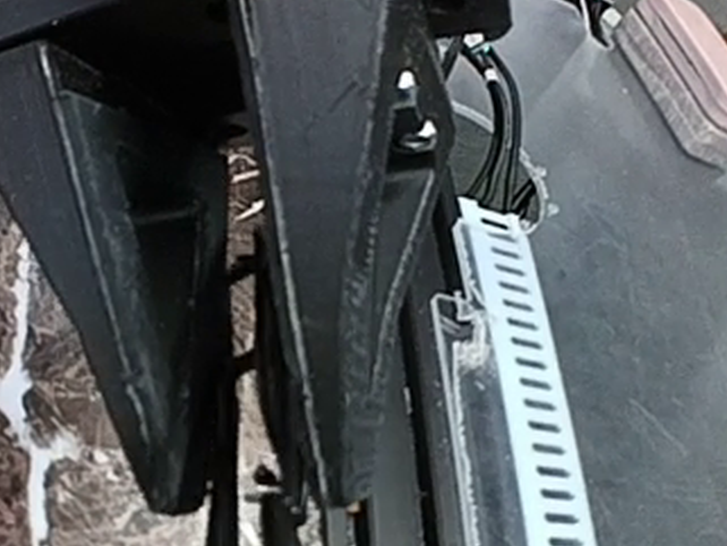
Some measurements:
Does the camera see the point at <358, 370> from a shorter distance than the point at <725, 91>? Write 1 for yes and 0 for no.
1

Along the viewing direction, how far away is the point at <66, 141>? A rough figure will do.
Approximately 4 inches.

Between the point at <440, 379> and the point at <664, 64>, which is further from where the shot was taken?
The point at <664, 64> is further away.

